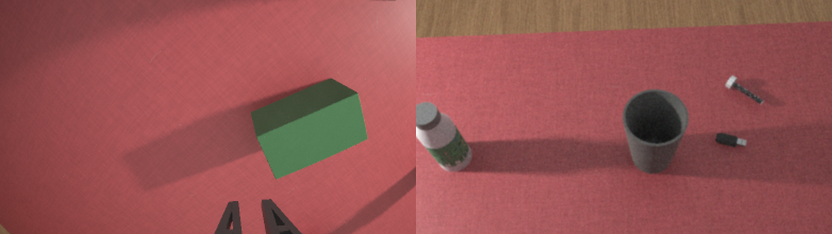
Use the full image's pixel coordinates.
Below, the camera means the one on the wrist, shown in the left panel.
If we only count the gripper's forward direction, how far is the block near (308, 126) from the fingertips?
about 0.122 metres
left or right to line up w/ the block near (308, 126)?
right
